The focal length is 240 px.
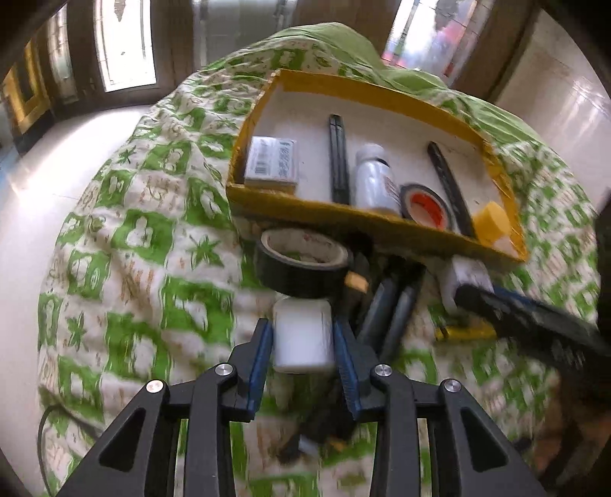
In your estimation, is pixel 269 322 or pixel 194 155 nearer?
pixel 269 322

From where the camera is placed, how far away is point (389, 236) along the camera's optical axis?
0.527 feet

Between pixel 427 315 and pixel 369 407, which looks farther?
pixel 427 315

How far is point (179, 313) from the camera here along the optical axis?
4.45 inches

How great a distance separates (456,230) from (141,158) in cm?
30.0

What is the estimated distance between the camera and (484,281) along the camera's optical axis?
146 millimetres

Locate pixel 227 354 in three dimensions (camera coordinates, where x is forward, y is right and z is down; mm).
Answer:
(119, -42, 51)

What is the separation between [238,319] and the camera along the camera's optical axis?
131 millimetres

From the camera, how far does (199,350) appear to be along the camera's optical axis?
0.110 meters

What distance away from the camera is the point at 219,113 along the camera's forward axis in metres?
0.202

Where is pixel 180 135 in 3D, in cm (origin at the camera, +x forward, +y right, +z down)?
(16.6, -10.9, -11.4)

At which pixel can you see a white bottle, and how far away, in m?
(303, 335), 0.109 m

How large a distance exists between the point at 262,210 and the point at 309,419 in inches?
5.24

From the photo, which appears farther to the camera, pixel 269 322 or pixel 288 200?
pixel 288 200

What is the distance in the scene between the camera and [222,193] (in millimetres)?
160

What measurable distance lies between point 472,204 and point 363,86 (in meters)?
0.187

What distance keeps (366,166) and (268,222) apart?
0.088 meters

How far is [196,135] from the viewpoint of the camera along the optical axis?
0.613ft
